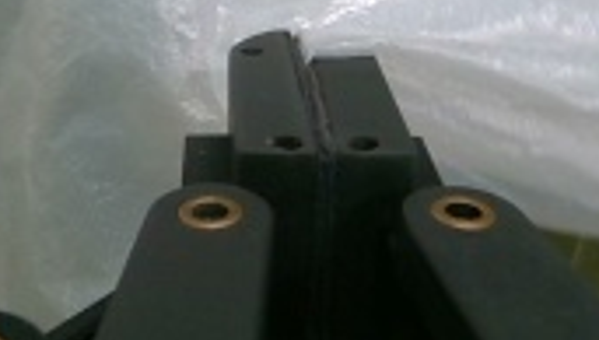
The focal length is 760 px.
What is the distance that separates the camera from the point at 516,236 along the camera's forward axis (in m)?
0.075

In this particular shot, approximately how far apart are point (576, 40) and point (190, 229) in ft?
0.270

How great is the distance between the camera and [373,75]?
0.106 metres

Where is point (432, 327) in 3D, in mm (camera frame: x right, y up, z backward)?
(12, -14, -70)

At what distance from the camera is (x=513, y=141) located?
12.1cm

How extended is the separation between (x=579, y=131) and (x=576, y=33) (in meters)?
0.019

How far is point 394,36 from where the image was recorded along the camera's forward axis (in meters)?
0.125

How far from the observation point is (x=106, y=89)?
0.126 metres

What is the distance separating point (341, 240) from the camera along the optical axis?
87 mm

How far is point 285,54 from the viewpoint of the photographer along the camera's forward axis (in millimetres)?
111

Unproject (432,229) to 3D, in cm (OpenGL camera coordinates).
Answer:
(1.3, -0.6, -7.5)

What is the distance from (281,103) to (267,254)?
0.030m

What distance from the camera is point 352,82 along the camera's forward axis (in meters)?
0.104

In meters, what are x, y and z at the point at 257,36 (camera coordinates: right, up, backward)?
(-0.007, 0.021, -0.120)

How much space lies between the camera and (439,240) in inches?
2.91
